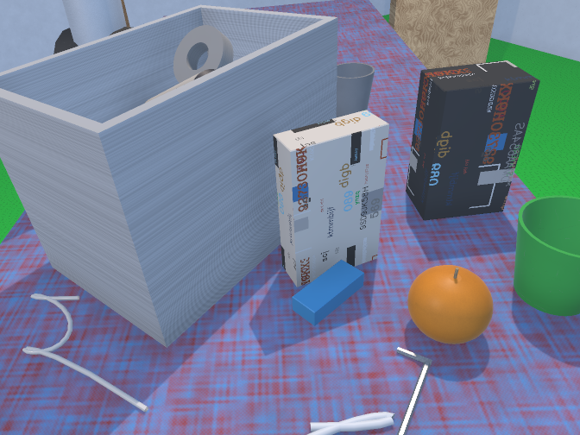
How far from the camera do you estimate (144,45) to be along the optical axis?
0.516 metres

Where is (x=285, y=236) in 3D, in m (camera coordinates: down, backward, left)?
(0.019, -0.463, 0.005)

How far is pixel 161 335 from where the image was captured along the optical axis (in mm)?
412

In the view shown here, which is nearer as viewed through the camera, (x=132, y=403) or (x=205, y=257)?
(x=132, y=403)

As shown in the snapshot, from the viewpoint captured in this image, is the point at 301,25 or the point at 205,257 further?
the point at 301,25

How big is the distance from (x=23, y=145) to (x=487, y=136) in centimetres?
45.2

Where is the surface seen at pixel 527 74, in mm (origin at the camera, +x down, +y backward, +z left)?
(-144, -484, -239)

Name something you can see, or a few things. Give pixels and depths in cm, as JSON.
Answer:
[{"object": "cup", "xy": [575, 233], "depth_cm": 45.8}, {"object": "box", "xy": [468, 137], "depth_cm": 49.8}]

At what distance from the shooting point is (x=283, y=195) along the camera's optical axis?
0.431m

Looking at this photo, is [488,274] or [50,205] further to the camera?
[488,274]

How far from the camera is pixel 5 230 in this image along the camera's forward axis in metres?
1.918

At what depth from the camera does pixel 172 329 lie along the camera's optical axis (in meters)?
0.419

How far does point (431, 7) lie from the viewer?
7.275 ft

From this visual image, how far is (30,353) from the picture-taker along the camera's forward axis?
1.366 feet

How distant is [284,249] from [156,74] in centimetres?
26.4

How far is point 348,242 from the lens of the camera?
47.4 cm

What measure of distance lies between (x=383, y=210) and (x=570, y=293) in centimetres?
22.0

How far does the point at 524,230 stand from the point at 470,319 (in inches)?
3.81
